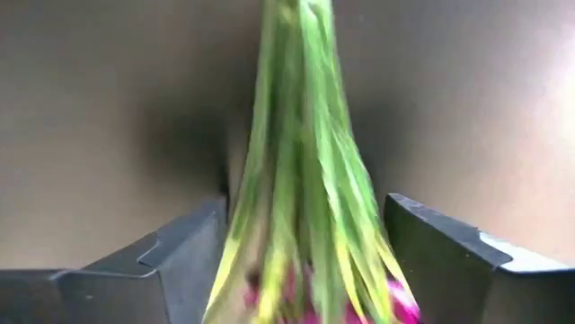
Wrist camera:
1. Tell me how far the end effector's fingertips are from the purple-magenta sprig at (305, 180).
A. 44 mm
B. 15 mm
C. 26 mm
B.
